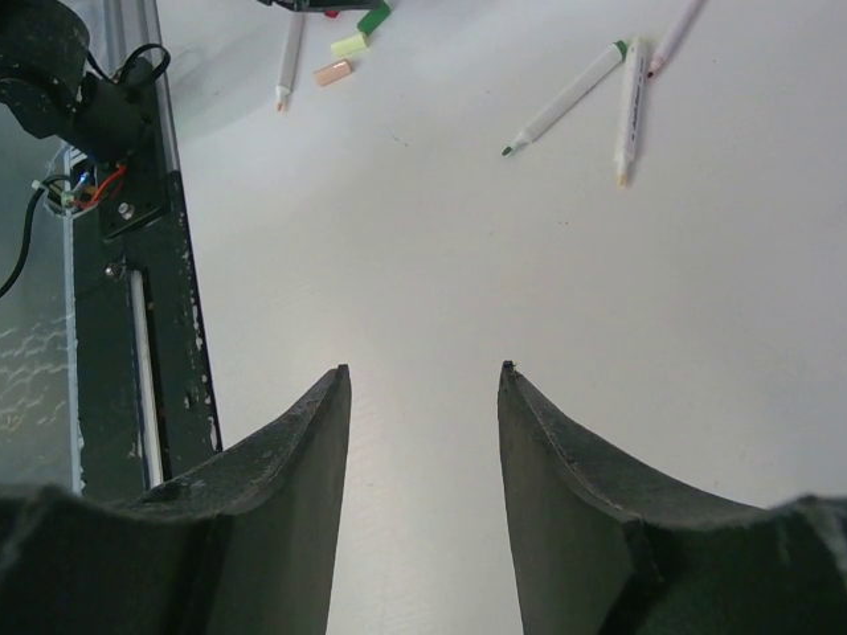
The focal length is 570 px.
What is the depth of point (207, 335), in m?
0.436
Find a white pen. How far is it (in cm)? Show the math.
Pixel: (610, 58)
Opposite edges: (504, 155), (626, 45)
Size in pixels = √((626 − 504)² + (155 − 45)²) = 164 px
Real size ≈ 11.3 cm
Depth = focal length × real size / size in pixels = 570 × 11.3 / 164 = 39.3 cm
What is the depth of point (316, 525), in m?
0.100
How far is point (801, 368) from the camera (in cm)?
29.7
